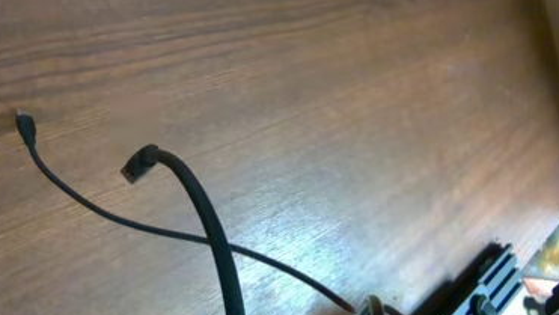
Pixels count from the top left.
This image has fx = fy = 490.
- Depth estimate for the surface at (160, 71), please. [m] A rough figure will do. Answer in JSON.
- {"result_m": 0.35}
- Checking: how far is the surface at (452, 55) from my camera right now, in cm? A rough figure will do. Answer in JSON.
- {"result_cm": 62}
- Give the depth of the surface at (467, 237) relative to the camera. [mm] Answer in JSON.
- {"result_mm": 594}
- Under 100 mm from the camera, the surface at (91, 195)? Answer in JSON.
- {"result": false}
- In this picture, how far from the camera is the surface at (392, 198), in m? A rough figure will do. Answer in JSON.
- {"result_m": 0.51}
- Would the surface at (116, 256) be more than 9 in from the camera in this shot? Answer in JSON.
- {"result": true}
